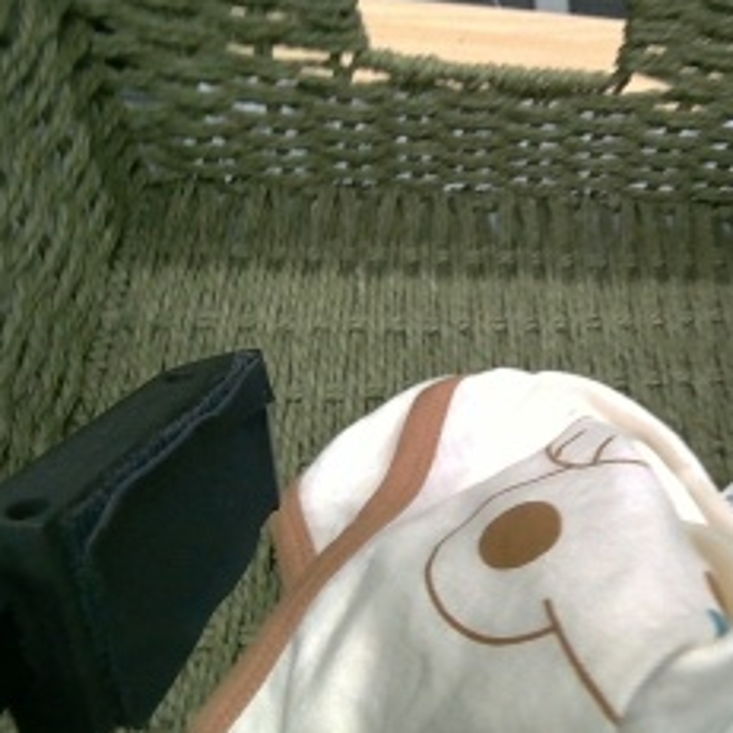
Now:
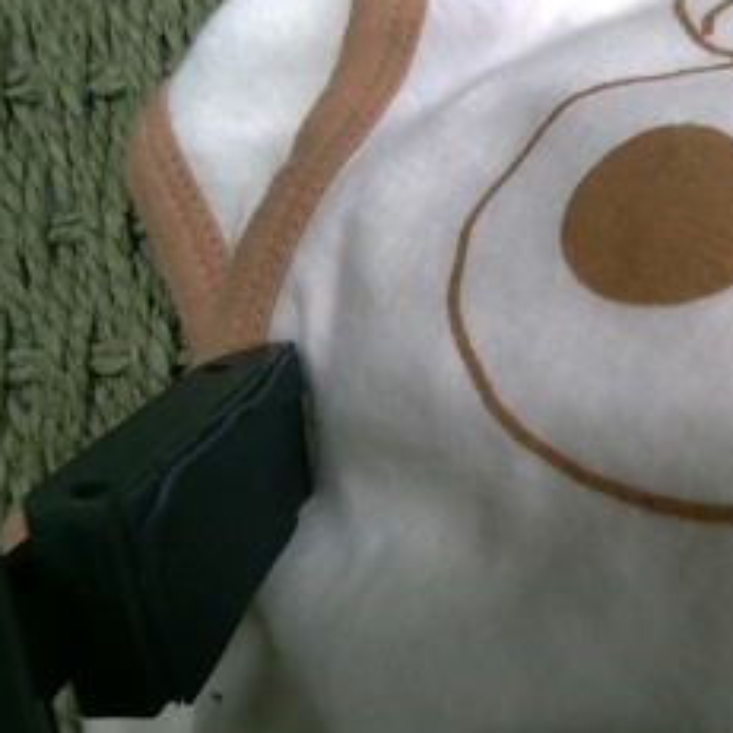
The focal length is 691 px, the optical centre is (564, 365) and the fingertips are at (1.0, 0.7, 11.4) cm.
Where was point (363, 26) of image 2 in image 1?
[400, 462]
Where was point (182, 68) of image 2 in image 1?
[312, 465]
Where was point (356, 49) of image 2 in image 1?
[396, 472]
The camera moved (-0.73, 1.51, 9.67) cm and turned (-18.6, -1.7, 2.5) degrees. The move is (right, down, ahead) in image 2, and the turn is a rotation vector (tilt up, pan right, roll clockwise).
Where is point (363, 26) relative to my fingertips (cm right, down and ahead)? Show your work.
In image 1: (400, 462)
Lens distortion: small
Without the rotation = (400, 462) rotated by (18.6, 1.7, -2.5) degrees = (420, 242)
Parallax in y = 242 - 26 = 216 px
Pixels from centre = 242 - 365 = -123 px
Depth = (focal length * move down - pixels from centre * move ahead) / parallax = (691 * 1.51 - (-123) * 9.67) / 216 = (1043.41 - (-1189.41)) / 216 = 2232.82 / 216 = 10.3 cm
Right of the camera = (x - centre x) * depth / focal length = (363 - 564) * 10.3 / 691 = -3.0 cm
Down from the camera = (y - centre y) * depth / focal length = (26 - 365) * 10.3 / 691 = -5.1 cm
From the fingertips = (right, down, depth) - fingertips = (-3.0, -5.1, 10.3) - (1.0, 0.7, 11.4) = (-4.0, -5.8, -1.1) cm
Is that point where the fingertips would close? no
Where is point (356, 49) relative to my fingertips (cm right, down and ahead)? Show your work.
In image 1: (396, 472)
Lens distortion: small
Without the rotation = (396, 472) rotated by (18.6, 1.7, -2.5) degrees = (417, 253)
Parallax in y = 253 - 49 = 204 px
Pixels from centre = 253 - 365 = -112 px
Depth = (focal length * move down - pixels from centre * move ahead) / parallax = (691 * 1.51 - (-112) * 9.67) / 204 = (1043.41 - (-1083.04)) / 204 = 2126.45 / 204 = 10.4 cm
Right of the camera = (x - centre x) * depth / focal length = (356 - 564) * 10.4 / 691 = -3.1 cm
Down from the camera = (y - centre y) * depth / focal length = (49 - 365) * 10.4 / 691 = -4.8 cm
From the fingertips = (right, down, depth) - fingertips = (-3.1, -4.8, 10.4) - (1.0, 0.7, 11.4) = (-4.1, -5.5, -1.0) cm
Is that point where the fingertips would close? no
